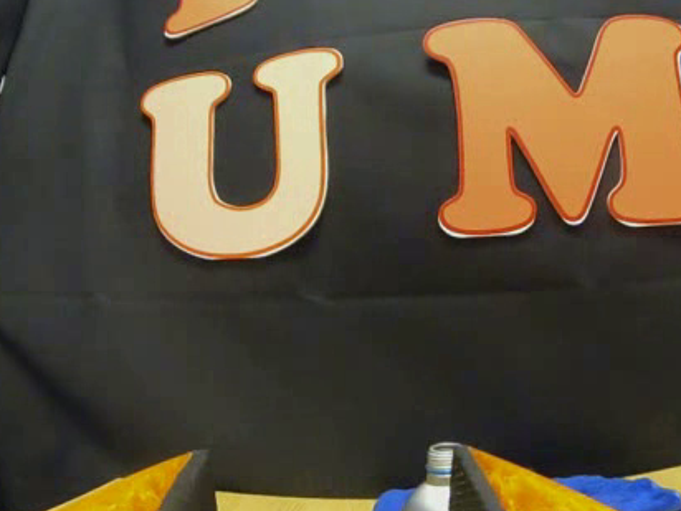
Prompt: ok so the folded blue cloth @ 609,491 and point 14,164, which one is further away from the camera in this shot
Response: point 14,164

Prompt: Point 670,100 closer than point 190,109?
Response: Yes.

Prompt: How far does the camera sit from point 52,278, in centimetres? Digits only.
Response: 72.7

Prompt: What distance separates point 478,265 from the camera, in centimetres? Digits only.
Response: 63.6

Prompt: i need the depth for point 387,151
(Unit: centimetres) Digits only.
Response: 67.4

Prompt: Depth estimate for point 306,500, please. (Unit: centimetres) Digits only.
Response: 65.1

